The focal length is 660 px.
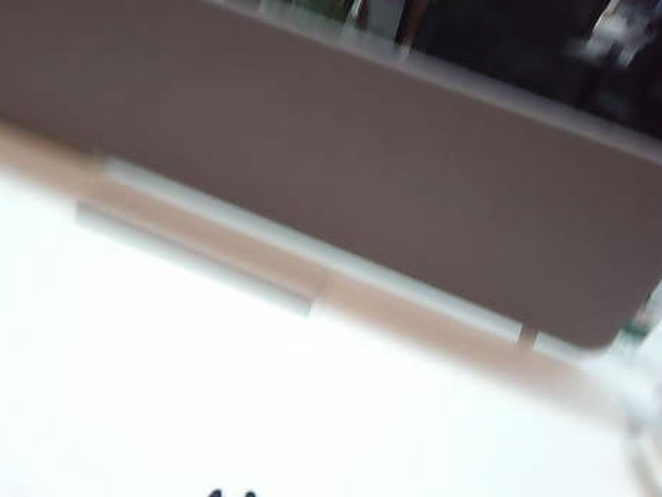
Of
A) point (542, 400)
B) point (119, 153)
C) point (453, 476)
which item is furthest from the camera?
point (119, 153)

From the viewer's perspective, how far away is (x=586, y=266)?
0.891 m

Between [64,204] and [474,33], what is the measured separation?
992 mm

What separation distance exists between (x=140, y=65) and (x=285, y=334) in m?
0.430

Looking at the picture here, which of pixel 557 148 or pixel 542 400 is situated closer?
pixel 557 148

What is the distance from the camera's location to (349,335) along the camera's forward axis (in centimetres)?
89.4

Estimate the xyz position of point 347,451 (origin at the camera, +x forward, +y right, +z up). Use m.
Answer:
(0.734, 0.019, -0.228)

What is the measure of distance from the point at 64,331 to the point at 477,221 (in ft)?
1.789

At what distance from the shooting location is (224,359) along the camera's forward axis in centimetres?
78.7

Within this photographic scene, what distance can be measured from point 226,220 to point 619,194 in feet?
1.817

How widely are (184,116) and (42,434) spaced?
49.3 cm

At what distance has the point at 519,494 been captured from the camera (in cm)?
76.4

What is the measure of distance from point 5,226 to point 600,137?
761 mm

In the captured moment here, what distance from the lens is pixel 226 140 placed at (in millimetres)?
947

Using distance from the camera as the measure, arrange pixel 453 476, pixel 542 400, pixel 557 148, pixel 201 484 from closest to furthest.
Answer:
pixel 201 484 → pixel 453 476 → pixel 557 148 → pixel 542 400

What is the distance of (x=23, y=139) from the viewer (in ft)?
3.394

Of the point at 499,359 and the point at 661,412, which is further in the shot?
the point at 499,359

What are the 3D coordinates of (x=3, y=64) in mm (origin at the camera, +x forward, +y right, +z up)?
(987, -498, 281)

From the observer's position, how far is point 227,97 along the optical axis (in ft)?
2.983

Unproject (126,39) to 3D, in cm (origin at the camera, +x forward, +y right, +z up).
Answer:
(90.8, -28.4, 29.0)

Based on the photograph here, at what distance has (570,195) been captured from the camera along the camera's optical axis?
845mm

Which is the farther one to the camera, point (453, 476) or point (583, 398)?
point (583, 398)

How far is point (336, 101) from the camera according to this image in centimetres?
86.9
